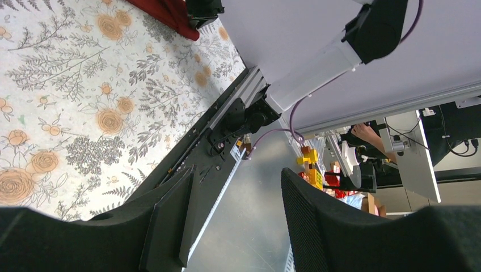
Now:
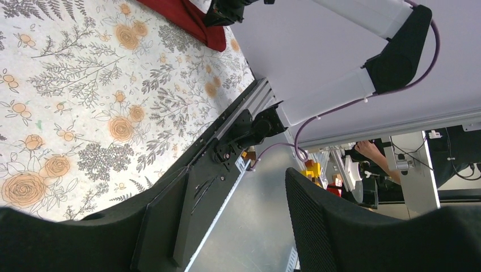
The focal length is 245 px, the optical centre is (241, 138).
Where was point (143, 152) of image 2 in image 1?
[134, 144]
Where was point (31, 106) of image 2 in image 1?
[12, 101]
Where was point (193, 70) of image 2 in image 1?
[181, 60]
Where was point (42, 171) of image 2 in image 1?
[29, 167]
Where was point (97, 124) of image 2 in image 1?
[84, 117]
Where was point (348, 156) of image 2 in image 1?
[344, 142]
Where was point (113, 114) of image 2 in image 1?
[100, 107]
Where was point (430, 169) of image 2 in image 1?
[426, 148]
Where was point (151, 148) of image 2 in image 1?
[142, 140]
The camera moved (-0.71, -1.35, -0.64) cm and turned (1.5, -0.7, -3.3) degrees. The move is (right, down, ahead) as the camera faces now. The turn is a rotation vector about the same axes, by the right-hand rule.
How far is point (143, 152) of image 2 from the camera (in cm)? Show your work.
Same point in image 1: (134, 144)
Lens distortion: small
With the camera's turn undone = (134, 144) rotated by (-1.5, 0.7, 3.3) degrees = (137, 144)
Disparity in y = 144 - 152 = -8 px, too small to triangulate
Depth by eye ≈ 42.0 cm
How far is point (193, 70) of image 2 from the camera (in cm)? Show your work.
Same point in image 1: (181, 60)
Lens distortion: small
With the camera's turn undone = (181, 60) rotated by (-1.5, 0.7, 3.3) degrees = (189, 64)
Disparity in y = 64 - 70 = -6 px, too small to triangulate
Depth by eye ≈ 56.5 cm
